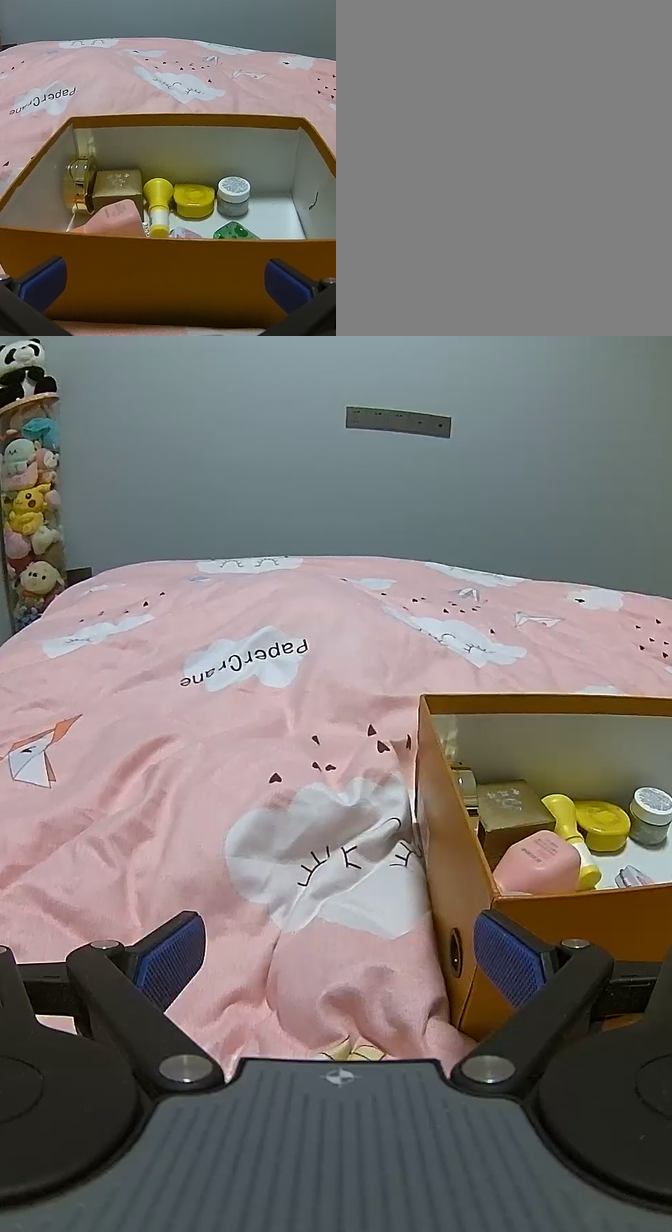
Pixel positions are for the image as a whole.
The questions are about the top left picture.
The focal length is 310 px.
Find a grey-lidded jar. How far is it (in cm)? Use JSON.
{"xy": [233, 196], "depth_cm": 35.9}
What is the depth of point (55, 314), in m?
0.239
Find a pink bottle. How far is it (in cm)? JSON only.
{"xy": [114, 220], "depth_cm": 31.7}
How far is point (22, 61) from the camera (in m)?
0.876
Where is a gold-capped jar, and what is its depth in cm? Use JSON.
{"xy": [78, 185], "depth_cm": 35.6}
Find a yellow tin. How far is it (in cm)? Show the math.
Pixel: (193, 200)
Opposite edges: (174, 201), (214, 201)
Apparent span = 214 - 174 = 40 px
Physical span ~ 5.0 cm
Distance from the camera = focal length * physical span / apparent span = 310 * 5.0 / 40 = 38.8 cm
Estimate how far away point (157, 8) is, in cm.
183.7
